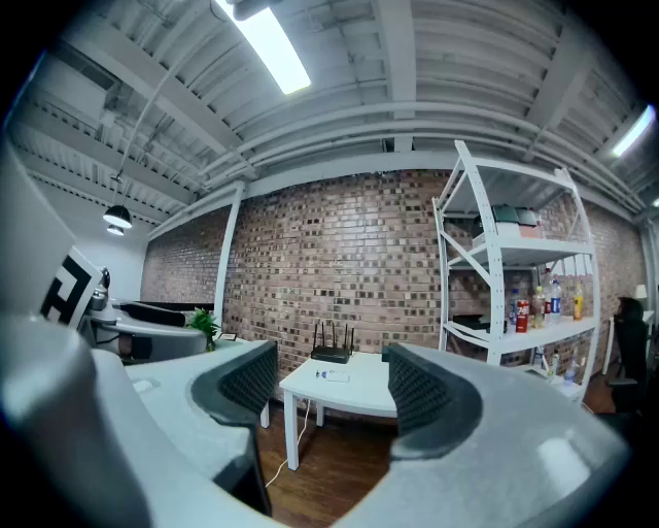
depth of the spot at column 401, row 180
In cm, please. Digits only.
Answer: 124.6
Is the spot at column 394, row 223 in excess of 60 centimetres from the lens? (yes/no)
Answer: yes
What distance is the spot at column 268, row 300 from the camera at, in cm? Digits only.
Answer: 143.1
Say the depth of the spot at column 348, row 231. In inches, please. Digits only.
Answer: 51.6
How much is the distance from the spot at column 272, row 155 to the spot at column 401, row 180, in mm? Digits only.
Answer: 1331
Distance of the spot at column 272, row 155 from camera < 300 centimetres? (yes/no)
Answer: yes
